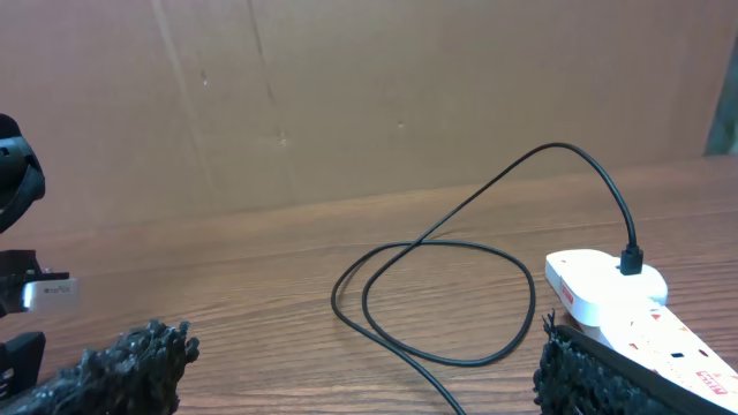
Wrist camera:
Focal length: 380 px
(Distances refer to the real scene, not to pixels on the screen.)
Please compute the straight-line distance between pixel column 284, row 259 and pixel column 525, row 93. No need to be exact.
~43 centimeters
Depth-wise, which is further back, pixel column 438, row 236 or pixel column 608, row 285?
Pixel column 438, row 236
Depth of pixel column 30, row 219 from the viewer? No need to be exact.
~68 centimeters
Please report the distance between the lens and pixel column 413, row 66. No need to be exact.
~55 centimeters
